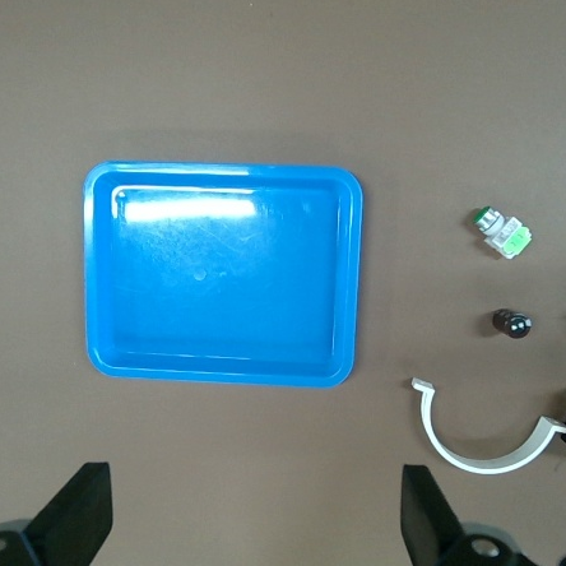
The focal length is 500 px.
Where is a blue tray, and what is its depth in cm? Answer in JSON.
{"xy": [222, 268], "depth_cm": 62.3}
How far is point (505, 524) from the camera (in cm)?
65.1
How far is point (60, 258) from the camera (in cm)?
63.1
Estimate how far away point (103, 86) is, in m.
0.598
